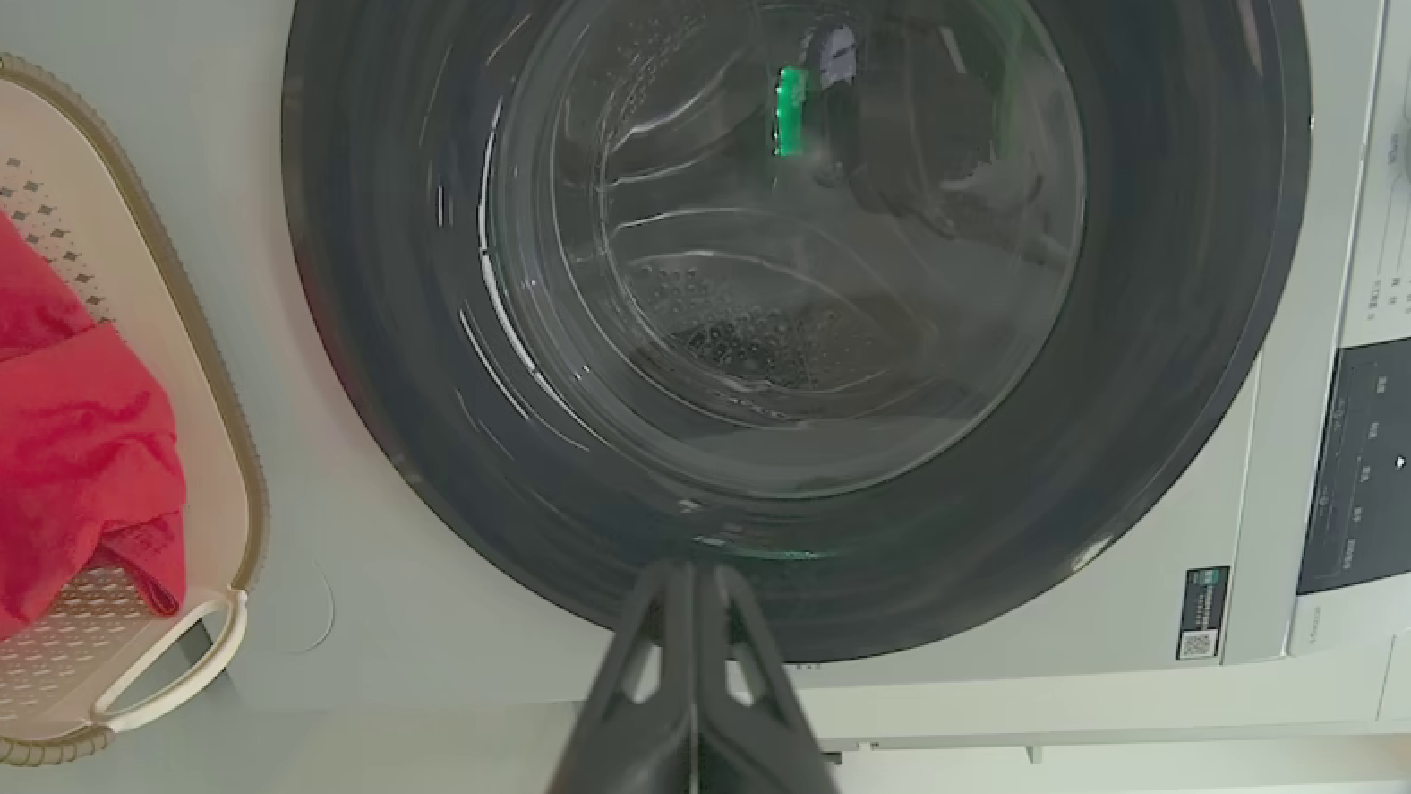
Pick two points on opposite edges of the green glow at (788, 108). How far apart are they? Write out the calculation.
Actual size ≈ 4.3 cm
Edges: (785, 157), (792, 67)
Size in pixels = √((792 − 785)² + (157 − 67)²) = 90 px
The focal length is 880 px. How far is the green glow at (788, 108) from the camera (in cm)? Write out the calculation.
Distance from the camera = focal length × actual size / size in pixels = 880 × 4.3 / 90 = 42.0 cm
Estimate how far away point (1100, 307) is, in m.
0.412
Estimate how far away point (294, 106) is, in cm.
40.2
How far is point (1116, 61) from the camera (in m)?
0.372
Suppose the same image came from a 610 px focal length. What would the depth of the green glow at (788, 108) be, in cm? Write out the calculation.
Distance from the camera = focal length × actual size / size in pixels = 610 × 4.3 / 90 = 29.1 cm
